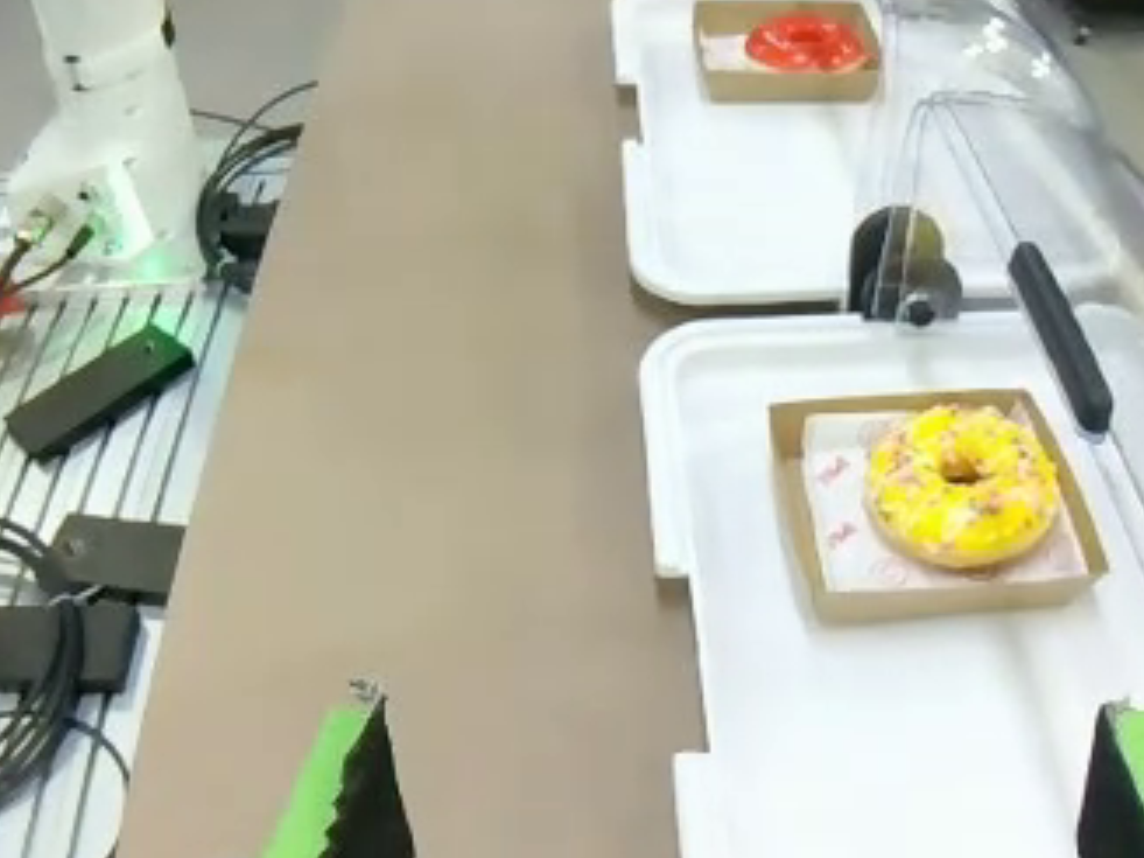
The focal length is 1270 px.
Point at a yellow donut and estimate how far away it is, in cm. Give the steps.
Location: (967, 499)
Edges: (869, 488), (1058, 488)
Apparent span = 1058 - 869 = 189 px
True span ≈ 9.3 cm
Distance = focal length × true span / apparent span = 1270 × 9.3 / 189 = 62.5 cm
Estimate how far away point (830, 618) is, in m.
0.575
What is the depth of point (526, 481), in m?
0.648
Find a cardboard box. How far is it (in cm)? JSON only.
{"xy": [998, 590], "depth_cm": 56.8}
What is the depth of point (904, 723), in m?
0.532
